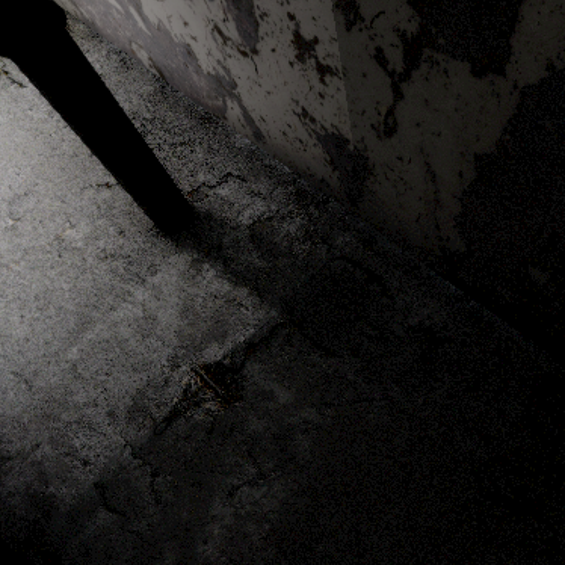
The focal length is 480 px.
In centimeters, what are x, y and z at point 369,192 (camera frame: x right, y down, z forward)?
(112, -114, 606)

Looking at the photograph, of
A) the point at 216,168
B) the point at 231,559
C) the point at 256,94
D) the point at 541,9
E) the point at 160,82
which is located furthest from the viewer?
the point at 160,82

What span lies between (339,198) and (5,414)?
5283mm

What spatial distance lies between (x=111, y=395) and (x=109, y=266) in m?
1.95

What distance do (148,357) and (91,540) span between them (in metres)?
2.18

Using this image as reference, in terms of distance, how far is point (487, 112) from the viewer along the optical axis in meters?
3.49

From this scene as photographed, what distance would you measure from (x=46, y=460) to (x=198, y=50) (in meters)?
5.69

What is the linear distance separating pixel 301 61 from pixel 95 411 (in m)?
4.95

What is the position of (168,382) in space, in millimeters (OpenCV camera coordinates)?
(-1436, 1304, 6536)

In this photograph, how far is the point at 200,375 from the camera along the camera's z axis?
6.48 meters

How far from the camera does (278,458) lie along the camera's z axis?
18.9 ft

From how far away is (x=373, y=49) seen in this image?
4.00 metres

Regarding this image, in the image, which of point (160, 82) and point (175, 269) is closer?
point (175, 269)

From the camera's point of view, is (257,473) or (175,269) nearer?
(257,473)

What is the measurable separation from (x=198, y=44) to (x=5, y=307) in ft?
15.3

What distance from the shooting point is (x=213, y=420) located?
6.16 metres

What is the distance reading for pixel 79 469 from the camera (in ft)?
20.7

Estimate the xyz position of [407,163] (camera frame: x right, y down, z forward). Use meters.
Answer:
(1.30, -1.23, 4.88)

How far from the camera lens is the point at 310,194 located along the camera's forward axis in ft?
24.1

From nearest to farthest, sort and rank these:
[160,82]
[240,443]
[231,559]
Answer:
[231,559]
[240,443]
[160,82]

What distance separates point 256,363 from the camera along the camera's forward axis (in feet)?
20.9

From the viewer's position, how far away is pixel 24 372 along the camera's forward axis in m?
7.11

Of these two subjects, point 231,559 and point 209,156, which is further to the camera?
point 209,156
